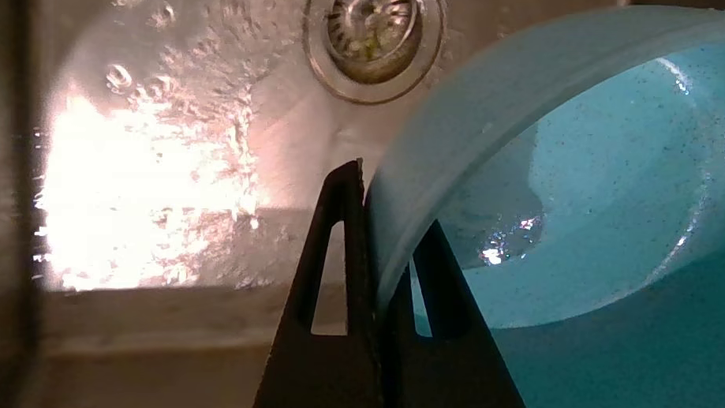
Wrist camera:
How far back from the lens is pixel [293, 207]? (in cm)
42.3 cm from the camera.

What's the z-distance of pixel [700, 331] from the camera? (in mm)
The depth is 155 mm.

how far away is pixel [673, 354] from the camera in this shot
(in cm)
It's about 15.6 cm away.

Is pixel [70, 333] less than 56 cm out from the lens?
Yes.

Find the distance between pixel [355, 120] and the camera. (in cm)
42.3 cm.

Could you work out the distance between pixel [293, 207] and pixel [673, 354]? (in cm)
It's about 30.8 cm.

